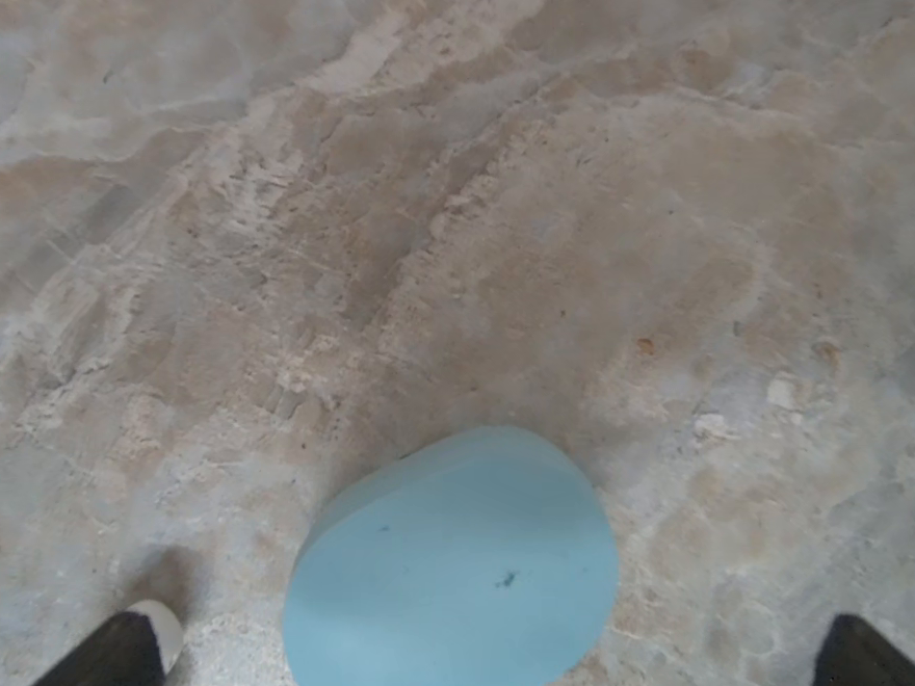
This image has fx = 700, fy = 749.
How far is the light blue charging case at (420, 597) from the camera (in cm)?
11.7
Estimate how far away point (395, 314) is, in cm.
14.1
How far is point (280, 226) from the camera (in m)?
0.139
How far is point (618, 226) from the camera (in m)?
0.143
